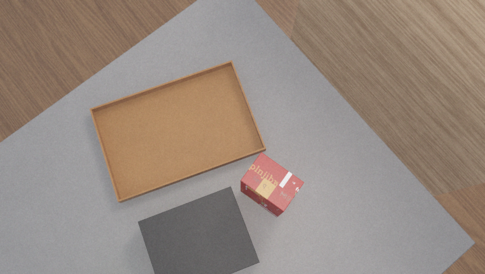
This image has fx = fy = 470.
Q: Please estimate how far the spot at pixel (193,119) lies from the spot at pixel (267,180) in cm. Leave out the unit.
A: 24.5
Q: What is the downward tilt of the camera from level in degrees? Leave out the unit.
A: 77
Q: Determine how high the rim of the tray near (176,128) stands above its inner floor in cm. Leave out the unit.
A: 1.9
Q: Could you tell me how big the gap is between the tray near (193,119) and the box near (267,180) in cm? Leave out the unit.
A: 2.5
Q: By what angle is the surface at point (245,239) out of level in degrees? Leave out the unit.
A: 0
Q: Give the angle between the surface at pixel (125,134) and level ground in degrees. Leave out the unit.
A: 0
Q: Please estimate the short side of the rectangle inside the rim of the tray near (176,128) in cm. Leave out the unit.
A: 18.6
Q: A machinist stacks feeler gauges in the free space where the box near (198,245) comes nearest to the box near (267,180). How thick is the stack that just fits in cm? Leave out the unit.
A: 1.5
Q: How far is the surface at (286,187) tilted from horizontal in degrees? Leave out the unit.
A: 0
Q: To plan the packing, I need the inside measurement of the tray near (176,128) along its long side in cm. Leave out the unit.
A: 28.9
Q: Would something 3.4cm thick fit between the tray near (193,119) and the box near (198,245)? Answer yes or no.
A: yes
